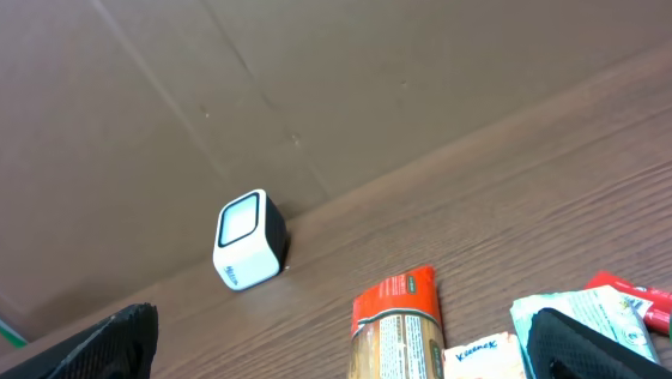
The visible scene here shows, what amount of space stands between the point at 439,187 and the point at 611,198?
203mm

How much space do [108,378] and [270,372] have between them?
0.337m

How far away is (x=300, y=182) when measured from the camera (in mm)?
656

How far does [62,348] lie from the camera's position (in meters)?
0.071

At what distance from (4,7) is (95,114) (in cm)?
18.1

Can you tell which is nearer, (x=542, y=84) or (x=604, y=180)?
(x=604, y=180)

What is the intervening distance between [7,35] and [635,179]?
32.70 inches

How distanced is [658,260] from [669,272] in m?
0.013

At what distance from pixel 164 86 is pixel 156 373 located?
40.6 centimetres

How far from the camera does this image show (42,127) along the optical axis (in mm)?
655

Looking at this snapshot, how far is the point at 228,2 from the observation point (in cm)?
53.6

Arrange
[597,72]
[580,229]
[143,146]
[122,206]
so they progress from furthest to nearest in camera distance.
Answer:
[122,206] > [143,146] > [597,72] > [580,229]

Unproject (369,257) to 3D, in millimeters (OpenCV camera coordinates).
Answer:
(40, 79, 458)

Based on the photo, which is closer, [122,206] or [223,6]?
[223,6]

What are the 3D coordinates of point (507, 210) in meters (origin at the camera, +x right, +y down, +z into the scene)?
(0.177, 0.022, 0.397)

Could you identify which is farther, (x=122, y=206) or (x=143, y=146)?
(x=122, y=206)

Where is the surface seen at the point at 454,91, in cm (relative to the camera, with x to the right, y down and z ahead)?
(17.4, -14.3, 56.1)

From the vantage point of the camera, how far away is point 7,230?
772 mm

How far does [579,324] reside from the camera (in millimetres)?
79

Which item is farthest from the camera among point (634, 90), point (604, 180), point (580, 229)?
point (634, 90)

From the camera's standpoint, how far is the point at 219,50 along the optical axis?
0.568 meters

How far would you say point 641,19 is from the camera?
0.494 meters

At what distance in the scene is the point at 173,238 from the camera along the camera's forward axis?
0.738m
